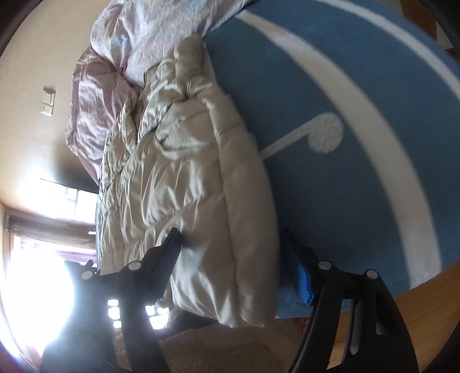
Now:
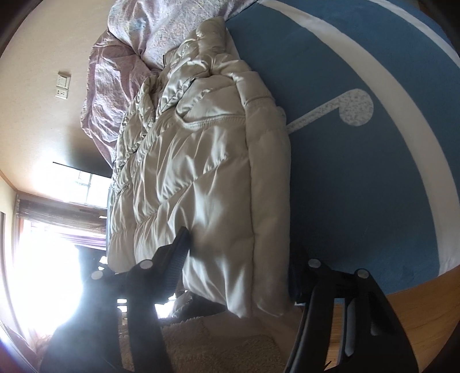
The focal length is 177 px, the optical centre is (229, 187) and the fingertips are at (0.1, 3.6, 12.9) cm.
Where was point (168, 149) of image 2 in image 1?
[150, 177]
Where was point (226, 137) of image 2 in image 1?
[202, 173]
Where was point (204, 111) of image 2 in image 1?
[181, 140]
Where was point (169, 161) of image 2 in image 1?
[151, 189]
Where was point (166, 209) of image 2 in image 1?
[153, 234]
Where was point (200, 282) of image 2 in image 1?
[189, 301]
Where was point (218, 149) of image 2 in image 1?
[195, 184]
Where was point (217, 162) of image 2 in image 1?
[196, 195]
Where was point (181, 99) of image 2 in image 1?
[160, 124]
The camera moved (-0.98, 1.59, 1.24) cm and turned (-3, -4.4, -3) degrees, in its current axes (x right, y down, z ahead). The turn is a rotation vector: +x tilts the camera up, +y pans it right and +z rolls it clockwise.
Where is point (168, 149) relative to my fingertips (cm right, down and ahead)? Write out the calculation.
In image 1: (150, 177)
Lens distortion: too large to triangulate
Depth by eye ≈ 18.6 cm
Right of the camera ≈ -6.8 cm
Down from the camera ≈ -4.2 cm
Offset = (right, down, depth) − fingertips = (-6.8, -4.2, 18.6) − (0.1, 3.6, 12.9) = (-6.9, -7.8, 5.7) cm
Between the fingers? no
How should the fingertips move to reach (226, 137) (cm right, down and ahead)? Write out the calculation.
In image 1: (202, 173)
Lens distortion: small
Corrected for the turn = (202, 173) rotated by (3, 4.4, 3) degrees = (217, 163)
Parallax in y = 163 − 137 = 26 px
Pixels from centre = 163 − 187 = -24 px
Depth = (focal length × move down − pixels from centre × move ahead) ÷ parallax = (177 × 1.59 − (-24) × 1.24) ÷ 26 = (281.43 − (-29.76)) ÷ 26 = 311.19 ÷ 26 = 12.0 cm
Right of the camera = (x − centre x) × depth ÷ focal length = (226 − 229) × 12.0 ÷ 177 = -0.2 cm
Down from the camera = (y − centre y) × depth ÷ focal length = (137 − 187) × 12.0 ÷ 177 = -3.4 cm
Offset = (right, down, depth) − fingertips = (-0.2, -3.4, 12.0) − (0.1, 3.6, 12.9) = (-0.3, -7.0, -0.9) cm
Between the fingers? no
